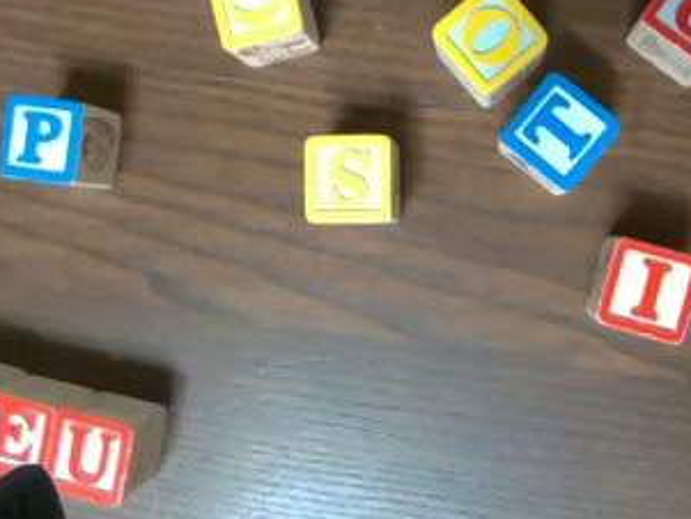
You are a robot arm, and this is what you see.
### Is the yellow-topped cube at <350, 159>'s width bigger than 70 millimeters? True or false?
False.

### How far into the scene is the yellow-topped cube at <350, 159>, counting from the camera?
10.1 inches, roughly.

